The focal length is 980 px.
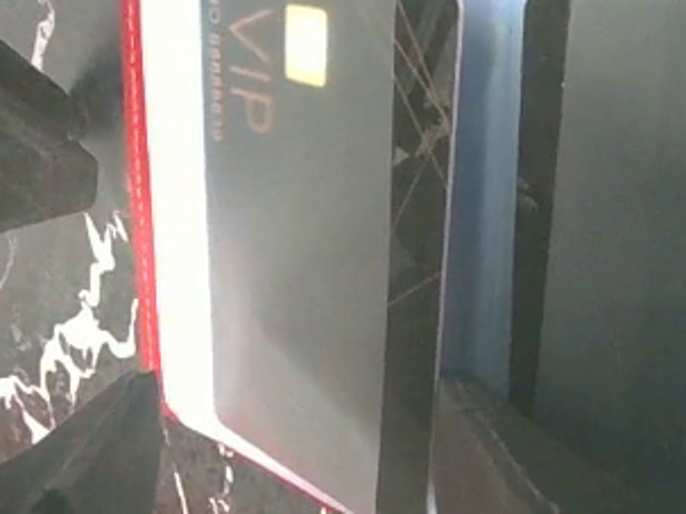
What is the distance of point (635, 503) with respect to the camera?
9.1 cm

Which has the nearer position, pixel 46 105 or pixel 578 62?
pixel 578 62

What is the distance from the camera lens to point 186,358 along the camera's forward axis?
0.612 feet

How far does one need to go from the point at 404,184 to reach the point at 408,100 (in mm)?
12

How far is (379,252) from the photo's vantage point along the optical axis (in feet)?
0.473

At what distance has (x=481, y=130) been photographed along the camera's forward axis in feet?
0.417

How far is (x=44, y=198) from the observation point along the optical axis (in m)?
0.192

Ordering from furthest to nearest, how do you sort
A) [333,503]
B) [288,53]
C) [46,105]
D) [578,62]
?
[46,105]
[333,503]
[288,53]
[578,62]

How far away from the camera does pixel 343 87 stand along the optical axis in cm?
14.0

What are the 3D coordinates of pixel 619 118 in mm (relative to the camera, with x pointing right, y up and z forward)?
(32, 16, 114)

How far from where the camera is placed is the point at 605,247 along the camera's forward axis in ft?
0.390

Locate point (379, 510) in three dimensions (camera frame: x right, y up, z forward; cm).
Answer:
(0.6, -4.1, 16.1)

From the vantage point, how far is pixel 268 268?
16.2 centimetres

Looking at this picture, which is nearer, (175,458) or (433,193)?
(433,193)

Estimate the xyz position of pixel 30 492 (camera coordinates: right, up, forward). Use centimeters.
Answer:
(-3.0, -2.2, 9.2)

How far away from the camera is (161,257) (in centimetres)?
18.4

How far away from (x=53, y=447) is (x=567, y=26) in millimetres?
77

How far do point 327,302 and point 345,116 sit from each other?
30mm

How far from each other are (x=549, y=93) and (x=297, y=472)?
0.084 meters

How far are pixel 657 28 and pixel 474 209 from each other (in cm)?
3.4

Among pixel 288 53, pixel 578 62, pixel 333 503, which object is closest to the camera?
pixel 578 62

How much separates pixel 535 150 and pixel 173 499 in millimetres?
138

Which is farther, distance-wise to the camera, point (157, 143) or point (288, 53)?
point (157, 143)
